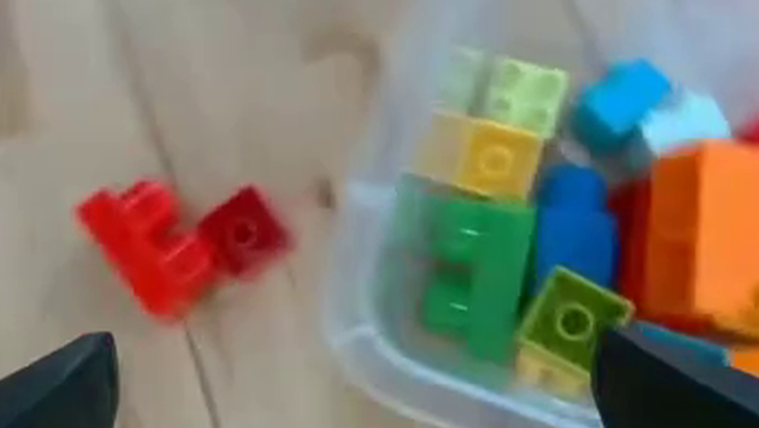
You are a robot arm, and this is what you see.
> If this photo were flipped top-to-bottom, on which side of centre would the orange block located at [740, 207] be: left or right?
Right.
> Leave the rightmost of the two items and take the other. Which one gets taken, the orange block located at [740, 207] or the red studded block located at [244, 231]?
The red studded block.
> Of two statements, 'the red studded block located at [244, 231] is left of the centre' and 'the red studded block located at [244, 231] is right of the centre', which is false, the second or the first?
The second.
